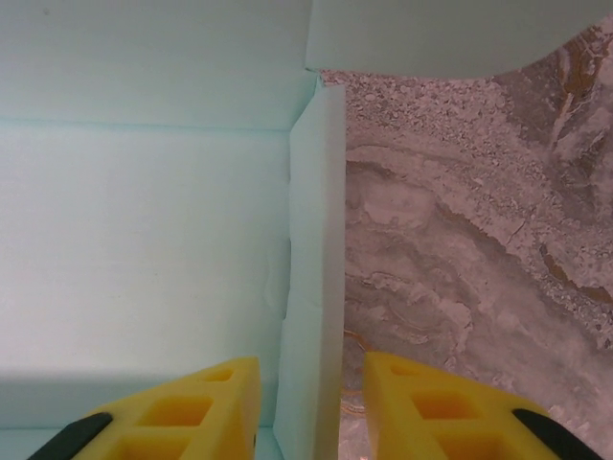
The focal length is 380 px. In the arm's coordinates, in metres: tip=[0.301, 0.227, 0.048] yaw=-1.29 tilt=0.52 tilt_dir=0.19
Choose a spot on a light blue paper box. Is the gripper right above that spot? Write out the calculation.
Light blue paper box: at (173, 136)
Going straight down, the gripper lands at: (312, 372)
Error right in the image ≈ -0.042 m
Error up in the image ≈ 0.068 m
Image right, in the arm's axes = (cos(yaw), sin(yaw)) = (cos(-1.29), sin(-1.29)) = (0.277, -0.961)
Image up, in the arm's axes = (-sin(yaw), cos(yaw)) = (0.961, 0.277)
Move = error right × image right + error up × image up = -0.042 × (0.277, -0.961) + 0.068 × (0.961, 0.277) = (0.054, 0.059) m
New position = tip + move = (0.301, 0.227) + (0.054, 0.059) = (0.355, 0.286) m
Distance to move = √(0.054² + 0.059²) = 0.080 m
Lined up (within 0.02 m)? 0.080 ≥ 0.02, so no
